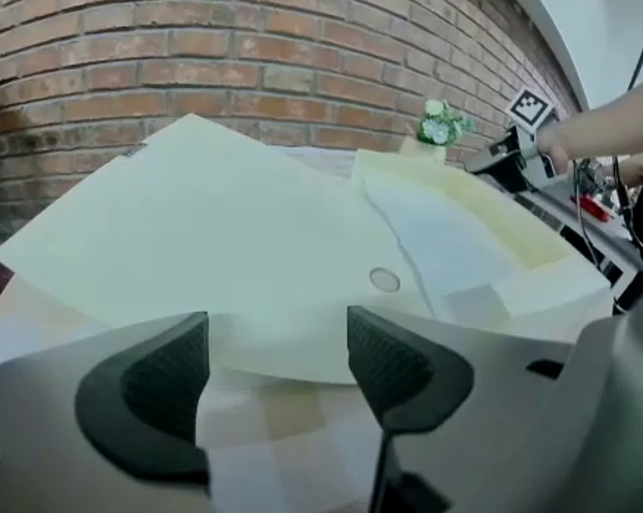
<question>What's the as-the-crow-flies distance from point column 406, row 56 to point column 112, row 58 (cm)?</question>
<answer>67.7 centimeters.</answer>
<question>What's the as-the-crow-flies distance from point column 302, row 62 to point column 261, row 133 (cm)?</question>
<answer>17.9 centimeters.</answer>
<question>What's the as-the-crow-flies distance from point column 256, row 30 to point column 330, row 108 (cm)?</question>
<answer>23.6 centimeters.</answer>
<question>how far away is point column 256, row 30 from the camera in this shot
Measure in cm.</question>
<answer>27.1 centimeters.</answer>
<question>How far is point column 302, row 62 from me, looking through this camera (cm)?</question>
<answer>34.9 centimeters.</answer>
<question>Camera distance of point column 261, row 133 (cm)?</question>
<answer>41.8 centimeters.</answer>
